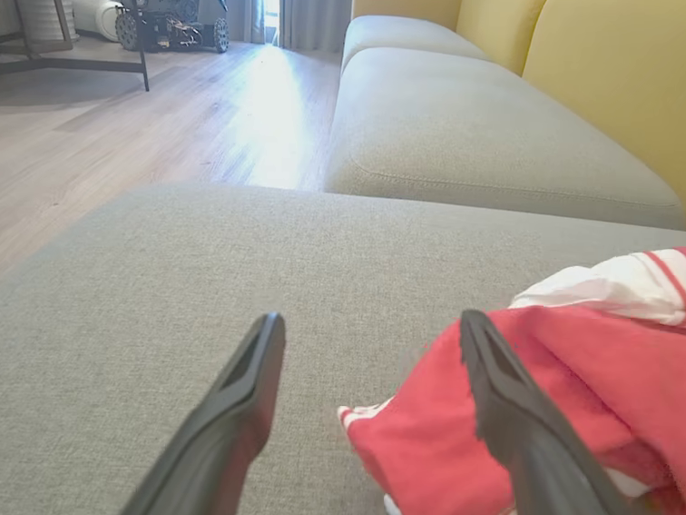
Question: What distance separates the spot at pixel (680, 382) from the camera?
a. 644 millimeters
b. 327 millimeters
c. 166 millimeters
Answer: c

Question: Estimate the distance that separates the spot at pixel (125, 418) and the spot at pixel (83, 41).
a. 2200 millimeters
b. 3557 millimeters
c. 1361 millimeters
Answer: b

Question: Estimate the distance from the camera to the spot at pixel (632, 150).
a. 181 millimeters
b. 396 millimeters
c. 82 millimeters
d. 868 millimeters
Answer: d

Question: Quick one: the spot at pixel (426, 29) or the spot at pixel (605, 423), which is farther out from the camera?
a. the spot at pixel (605, 423)
b. the spot at pixel (426, 29)
Answer: b

Question: Depth reading at the spot at pixel (167, 222)?
a. 401 millimeters
b. 271 millimeters
Answer: a

Question: What's the camera's distance to the spot at pixel (83, 41)?
a. 3035 millimeters
b. 6452 millimeters
c. 13717 millimeters
d. 29162 millimeters
Answer: a

